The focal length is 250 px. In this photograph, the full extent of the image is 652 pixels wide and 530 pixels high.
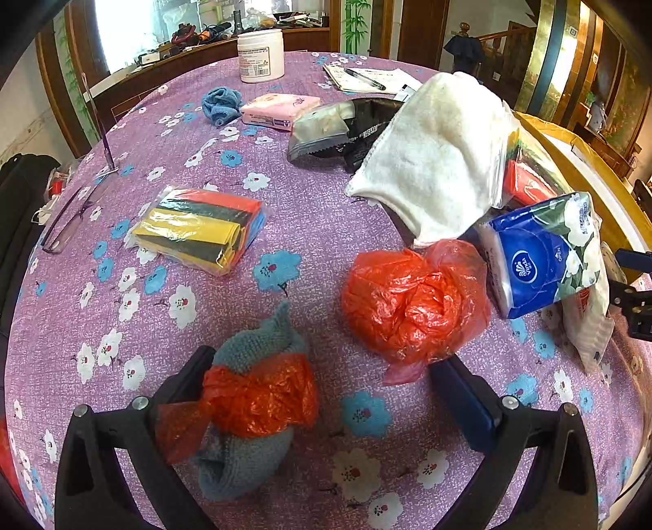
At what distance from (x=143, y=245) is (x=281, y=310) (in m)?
0.111

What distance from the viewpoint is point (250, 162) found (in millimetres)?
193

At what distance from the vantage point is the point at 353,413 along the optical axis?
0.323ft

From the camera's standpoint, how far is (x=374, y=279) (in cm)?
9.6

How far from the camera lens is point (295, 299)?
0.419 feet

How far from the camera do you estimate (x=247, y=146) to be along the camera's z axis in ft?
0.674

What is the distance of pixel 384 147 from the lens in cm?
14.6

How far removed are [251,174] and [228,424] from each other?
0.177 metres

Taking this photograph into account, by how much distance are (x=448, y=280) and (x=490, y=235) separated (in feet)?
0.142

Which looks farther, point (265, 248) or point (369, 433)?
point (265, 248)

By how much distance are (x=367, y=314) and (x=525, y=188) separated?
0.114 m

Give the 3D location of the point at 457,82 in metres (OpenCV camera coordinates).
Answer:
(0.082, -0.120, 0.105)

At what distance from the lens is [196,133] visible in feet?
0.784

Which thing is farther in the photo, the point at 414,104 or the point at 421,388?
the point at 414,104

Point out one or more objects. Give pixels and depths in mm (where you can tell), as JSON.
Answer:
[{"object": "pink tissue pack", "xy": [282, 110], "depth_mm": 210}, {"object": "white jar", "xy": [261, 55]}, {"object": "blue tissue pack", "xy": [542, 252]}, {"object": "blue cloth", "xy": [219, 104], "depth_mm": 223}, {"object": "pen", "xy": [373, 83], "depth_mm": 329}, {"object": "white towel", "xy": [436, 150], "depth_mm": 121}]

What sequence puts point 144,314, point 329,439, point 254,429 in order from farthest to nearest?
point 144,314
point 329,439
point 254,429

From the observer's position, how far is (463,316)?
9.0 centimetres

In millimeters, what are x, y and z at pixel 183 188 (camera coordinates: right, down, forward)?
(-107, -66, 159)
